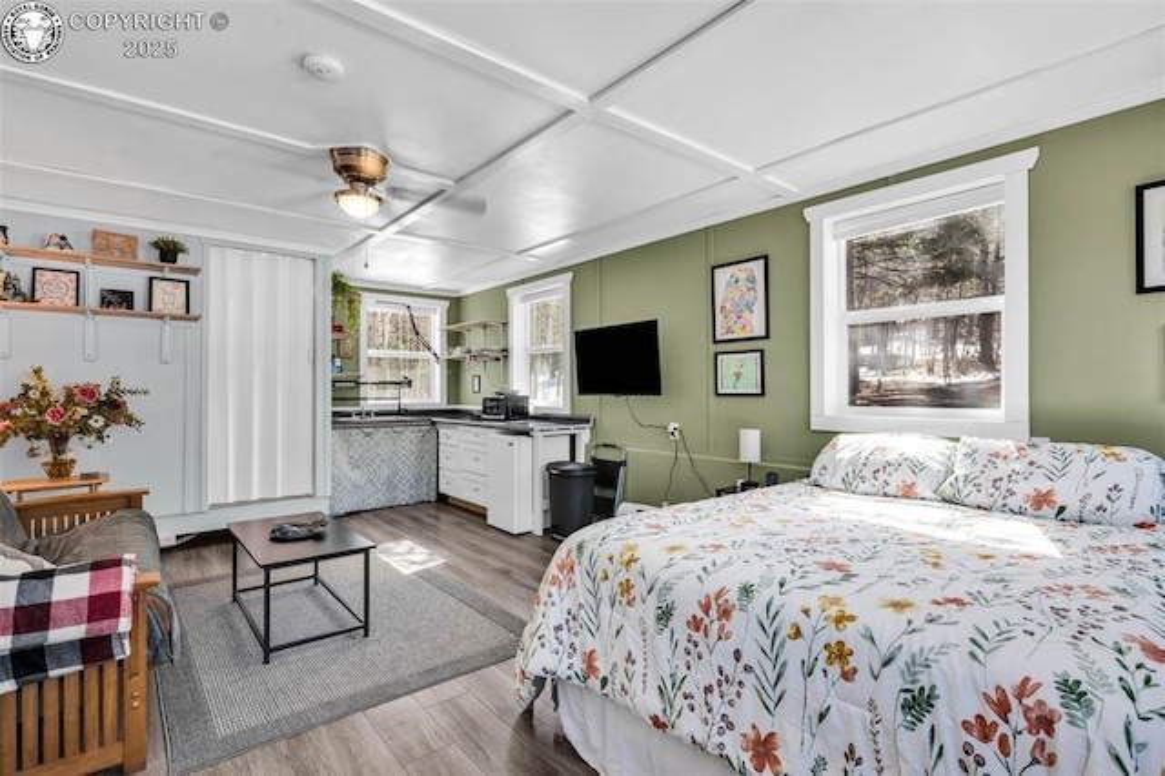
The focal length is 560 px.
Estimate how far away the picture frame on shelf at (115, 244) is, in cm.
409.4
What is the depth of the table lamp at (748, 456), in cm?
370.5
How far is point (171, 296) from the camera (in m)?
4.31
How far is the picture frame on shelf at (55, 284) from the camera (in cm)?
389.6
